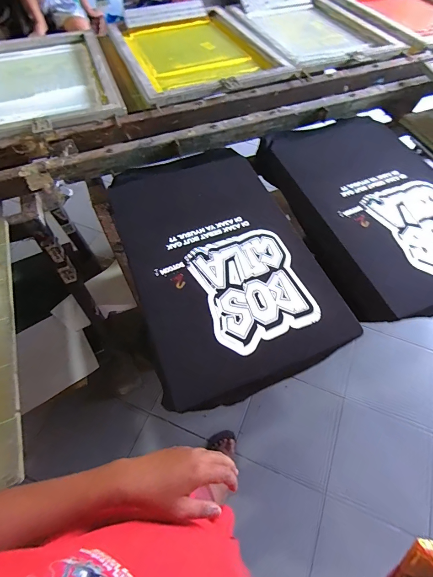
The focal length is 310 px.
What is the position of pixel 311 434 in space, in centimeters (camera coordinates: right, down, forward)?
(41.6, 63.4, 136.0)

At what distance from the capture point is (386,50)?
1088 mm

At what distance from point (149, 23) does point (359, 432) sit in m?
1.956

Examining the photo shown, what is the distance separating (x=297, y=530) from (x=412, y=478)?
0.526 m

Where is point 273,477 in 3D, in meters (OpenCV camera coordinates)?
(0.237, 0.777, 1.295)

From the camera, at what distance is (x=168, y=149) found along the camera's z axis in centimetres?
87.5

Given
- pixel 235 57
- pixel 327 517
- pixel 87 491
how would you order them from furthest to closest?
pixel 327 517, pixel 235 57, pixel 87 491

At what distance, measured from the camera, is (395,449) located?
1339mm

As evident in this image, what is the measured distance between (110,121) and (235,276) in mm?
619

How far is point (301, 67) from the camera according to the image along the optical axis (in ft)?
3.375

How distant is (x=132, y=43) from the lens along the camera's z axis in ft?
3.901

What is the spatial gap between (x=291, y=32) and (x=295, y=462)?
1736 mm

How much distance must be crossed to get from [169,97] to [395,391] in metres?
1.549

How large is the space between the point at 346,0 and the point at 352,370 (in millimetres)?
1700

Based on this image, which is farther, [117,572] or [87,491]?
[87,491]

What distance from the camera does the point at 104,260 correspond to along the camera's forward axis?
1766 mm

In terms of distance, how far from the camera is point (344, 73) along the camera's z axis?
103.4cm

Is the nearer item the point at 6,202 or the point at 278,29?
the point at 6,202

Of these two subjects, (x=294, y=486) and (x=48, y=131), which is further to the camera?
(x=294, y=486)

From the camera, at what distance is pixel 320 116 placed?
95.6 centimetres

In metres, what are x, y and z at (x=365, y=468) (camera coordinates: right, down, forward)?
(0.623, 0.749, 1.296)

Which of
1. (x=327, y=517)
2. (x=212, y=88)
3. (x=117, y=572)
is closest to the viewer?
(x=117, y=572)

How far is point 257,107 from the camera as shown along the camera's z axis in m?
0.984
